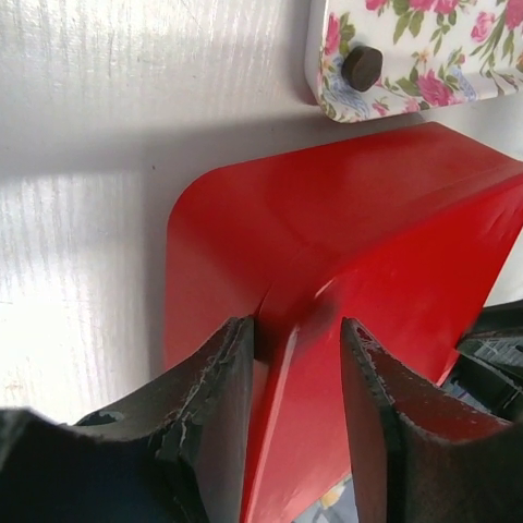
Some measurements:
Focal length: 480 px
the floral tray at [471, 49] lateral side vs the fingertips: Right.
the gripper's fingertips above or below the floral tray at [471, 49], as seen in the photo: Below.
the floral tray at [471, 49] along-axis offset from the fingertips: 18.0 centimeters.
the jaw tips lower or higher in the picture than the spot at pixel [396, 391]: Higher.
